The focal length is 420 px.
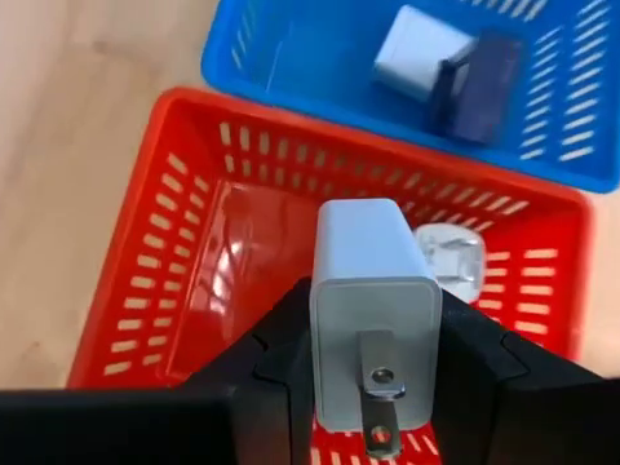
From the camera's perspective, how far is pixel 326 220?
0.11m

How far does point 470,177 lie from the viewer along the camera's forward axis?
0.14 m

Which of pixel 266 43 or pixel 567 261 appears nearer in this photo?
pixel 567 261

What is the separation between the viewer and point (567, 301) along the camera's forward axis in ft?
0.46

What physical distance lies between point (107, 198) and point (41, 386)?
81 mm

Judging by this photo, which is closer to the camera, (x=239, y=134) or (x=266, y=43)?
(x=239, y=134)

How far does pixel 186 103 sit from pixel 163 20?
0.296 feet

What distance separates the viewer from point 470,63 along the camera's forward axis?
127 mm

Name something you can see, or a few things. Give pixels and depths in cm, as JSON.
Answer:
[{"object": "red basket", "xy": [167, 322], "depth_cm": 17.0}, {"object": "white adapter", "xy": [366, 310], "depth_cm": 7.7}]

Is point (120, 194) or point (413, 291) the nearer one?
point (413, 291)

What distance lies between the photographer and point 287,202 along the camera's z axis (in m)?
0.19

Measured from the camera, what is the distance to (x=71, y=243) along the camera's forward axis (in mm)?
183

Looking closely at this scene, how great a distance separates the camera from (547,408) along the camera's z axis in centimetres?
4.7

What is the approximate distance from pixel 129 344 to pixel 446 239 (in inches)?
4.66

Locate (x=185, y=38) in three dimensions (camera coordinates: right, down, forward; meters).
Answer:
(-0.058, -0.091, 0.199)

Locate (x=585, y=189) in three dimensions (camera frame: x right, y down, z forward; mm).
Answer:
(99, -15, 144)

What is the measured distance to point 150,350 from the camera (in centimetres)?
16.0

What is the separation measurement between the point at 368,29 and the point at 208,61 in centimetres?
10.4
